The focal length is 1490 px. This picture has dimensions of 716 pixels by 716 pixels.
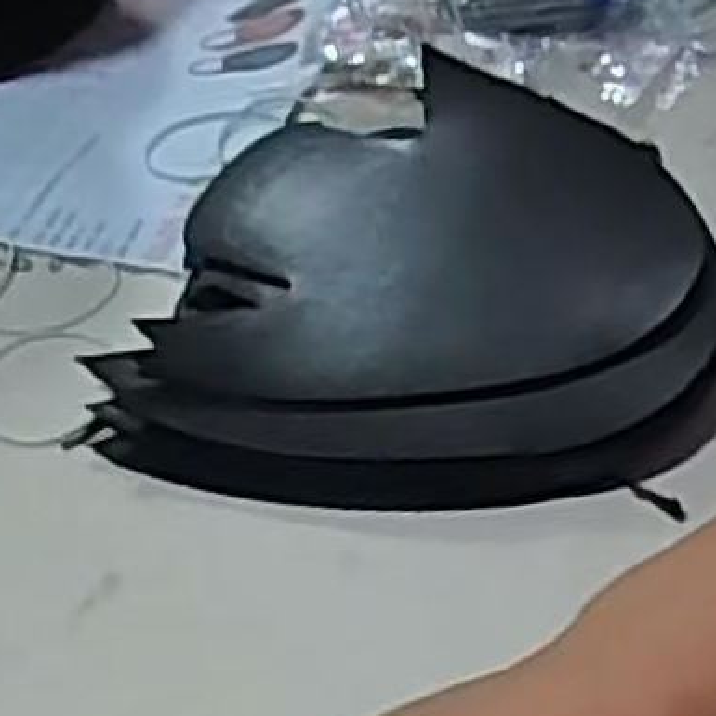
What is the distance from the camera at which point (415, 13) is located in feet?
1.950

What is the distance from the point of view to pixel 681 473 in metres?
0.433

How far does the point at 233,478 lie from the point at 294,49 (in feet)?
0.764

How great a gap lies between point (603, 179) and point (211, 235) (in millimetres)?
139

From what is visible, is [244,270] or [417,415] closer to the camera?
[417,415]

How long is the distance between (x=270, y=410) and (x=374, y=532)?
0.178 ft

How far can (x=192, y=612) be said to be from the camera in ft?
1.384

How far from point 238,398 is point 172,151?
0.508 ft

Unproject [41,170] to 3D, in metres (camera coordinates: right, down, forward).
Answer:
(-0.123, -0.073, 0.581)

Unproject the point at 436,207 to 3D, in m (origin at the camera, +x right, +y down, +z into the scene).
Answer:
(0.027, -0.052, 0.514)

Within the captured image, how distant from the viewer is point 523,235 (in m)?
0.497

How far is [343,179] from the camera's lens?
0.533m

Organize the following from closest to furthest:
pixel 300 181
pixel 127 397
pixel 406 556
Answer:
pixel 406 556
pixel 127 397
pixel 300 181

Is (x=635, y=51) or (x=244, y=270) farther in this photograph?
(x=635, y=51)

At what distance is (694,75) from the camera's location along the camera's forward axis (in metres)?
0.578

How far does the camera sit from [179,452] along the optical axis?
1.502ft

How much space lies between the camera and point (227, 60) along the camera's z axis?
2.069ft

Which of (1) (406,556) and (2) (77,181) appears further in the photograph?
(2) (77,181)

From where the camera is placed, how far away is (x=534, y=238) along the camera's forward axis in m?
0.496

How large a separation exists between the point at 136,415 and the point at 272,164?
122mm

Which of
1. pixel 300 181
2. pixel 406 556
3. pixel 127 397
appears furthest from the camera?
pixel 300 181

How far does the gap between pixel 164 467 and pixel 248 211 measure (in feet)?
0.366

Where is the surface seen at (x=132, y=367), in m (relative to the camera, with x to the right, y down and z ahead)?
(-0.072, 0.003, 0.482)
